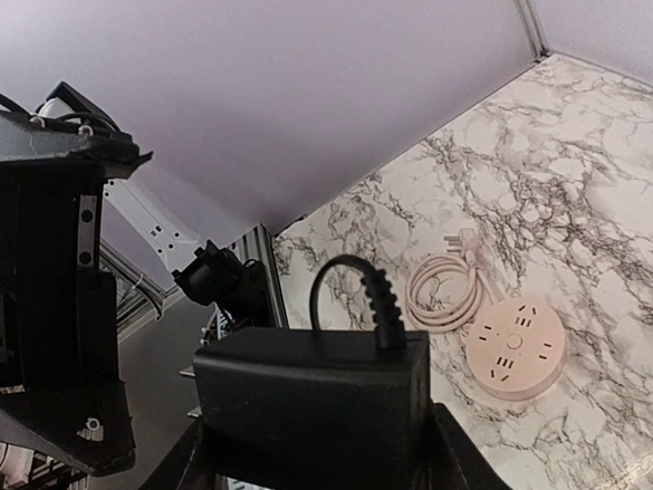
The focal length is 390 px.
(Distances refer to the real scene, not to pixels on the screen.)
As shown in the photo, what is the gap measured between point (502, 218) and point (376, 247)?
7.44 inches

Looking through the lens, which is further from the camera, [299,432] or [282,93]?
[282,93]

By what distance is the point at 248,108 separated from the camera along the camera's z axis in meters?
0.65

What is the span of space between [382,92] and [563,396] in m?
0.60

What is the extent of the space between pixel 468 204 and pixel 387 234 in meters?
0.13

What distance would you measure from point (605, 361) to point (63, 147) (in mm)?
418

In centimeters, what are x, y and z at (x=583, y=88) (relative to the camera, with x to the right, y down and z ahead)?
(44.5, -26.4, 52.5)

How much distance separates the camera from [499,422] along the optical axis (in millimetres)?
317

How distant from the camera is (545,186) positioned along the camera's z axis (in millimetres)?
460

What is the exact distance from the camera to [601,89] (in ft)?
1.64

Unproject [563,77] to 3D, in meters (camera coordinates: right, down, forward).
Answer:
(0.438, -0.302, 0.570)

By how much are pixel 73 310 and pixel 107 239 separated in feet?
2.17

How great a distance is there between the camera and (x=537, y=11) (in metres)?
0.62

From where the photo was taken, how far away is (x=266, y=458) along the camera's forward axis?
7.5cm

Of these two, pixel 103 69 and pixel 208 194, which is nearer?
pixel 103 69

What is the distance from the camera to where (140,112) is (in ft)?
1.96

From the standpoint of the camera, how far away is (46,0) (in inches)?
17.06

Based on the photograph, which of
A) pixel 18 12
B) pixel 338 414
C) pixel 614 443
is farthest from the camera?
pixel 18 12

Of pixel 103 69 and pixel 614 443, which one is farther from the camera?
pixel 103 69

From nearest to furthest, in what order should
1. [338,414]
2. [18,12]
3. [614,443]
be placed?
1. [338,414]
2. [614,443]
3. [18,12]

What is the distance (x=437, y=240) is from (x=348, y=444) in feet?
1.54

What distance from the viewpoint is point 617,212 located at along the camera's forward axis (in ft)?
1.22

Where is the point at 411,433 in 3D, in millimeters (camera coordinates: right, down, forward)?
(16, 35, 65)
